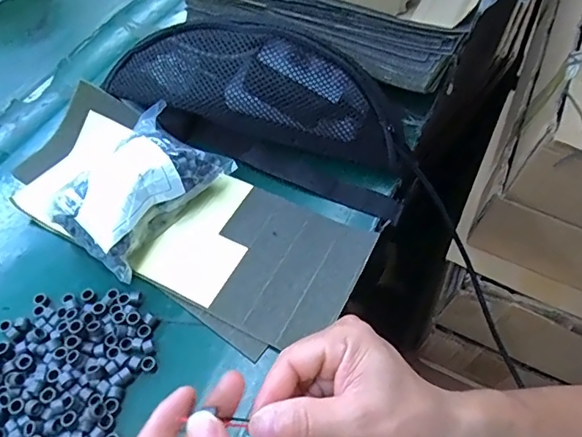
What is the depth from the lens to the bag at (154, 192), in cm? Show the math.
Opposite edges: (165, 103), (56, 223)
Real size across the view ≈ 13.9 cm
Size in pixels = √((165 - 56)² + (223 - 103)²) = 162 px
Focal length ≈ 480 px
Depth = focal length × real size / size in pixels = 480 × 13.9 / 162 = 41.2 cm
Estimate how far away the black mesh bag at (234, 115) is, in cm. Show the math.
Opposite edges: (102, 85), (401, 210)
Real size across the view ≈ 29.6 cm
Size in pixels = √((401 - 102)² + (210 - 85)²) = 324 px
Depth = focal length × real size / size in pixels = 480 × 29.6 / 324 = 43.9 cm
